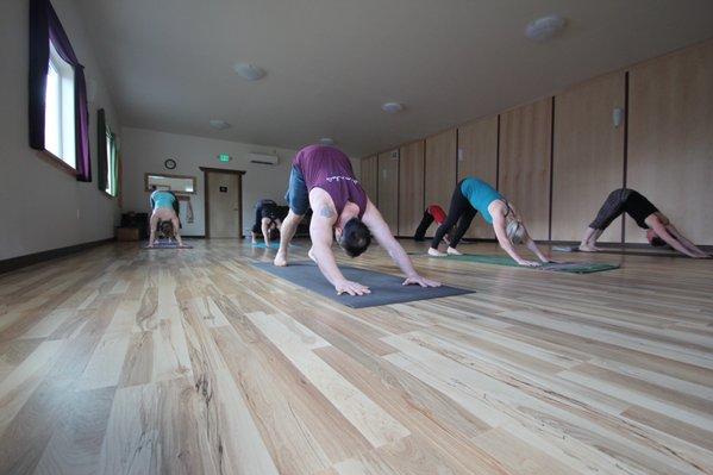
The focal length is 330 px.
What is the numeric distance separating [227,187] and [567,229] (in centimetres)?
782

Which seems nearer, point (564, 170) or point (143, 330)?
point (143, 330)

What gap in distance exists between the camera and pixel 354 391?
0.62 m

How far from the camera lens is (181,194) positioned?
8276 millimetres

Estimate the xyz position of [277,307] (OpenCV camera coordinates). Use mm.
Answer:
(-302, 270, 1272)

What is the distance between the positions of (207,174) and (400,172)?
512cm

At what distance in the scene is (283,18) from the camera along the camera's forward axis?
3744mm

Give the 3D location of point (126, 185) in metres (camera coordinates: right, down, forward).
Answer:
(-5.34, -1.22, 7.68)

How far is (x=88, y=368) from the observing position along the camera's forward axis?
714 millimetres

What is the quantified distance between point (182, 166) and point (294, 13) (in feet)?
19.4

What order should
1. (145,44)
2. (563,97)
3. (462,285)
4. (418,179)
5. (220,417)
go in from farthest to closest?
(418,179) → (563,97) → (145,44) → (462,285) → (220,417)

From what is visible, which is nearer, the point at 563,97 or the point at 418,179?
the point at 563,97

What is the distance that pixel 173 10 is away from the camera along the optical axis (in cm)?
358

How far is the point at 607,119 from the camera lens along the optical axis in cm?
495

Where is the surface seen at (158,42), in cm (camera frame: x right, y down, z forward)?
(-252, -249, 422)

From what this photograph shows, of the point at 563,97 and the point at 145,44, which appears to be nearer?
the point at 145,44

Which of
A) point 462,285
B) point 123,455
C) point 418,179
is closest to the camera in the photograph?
point 123,455

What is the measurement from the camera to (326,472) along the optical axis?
1.33 ft

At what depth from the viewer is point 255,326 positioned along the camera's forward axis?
3.37 feet

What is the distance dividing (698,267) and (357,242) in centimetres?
274

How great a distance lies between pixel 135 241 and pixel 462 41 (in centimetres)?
665

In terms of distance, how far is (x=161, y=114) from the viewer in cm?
686

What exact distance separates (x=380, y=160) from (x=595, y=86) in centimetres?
568
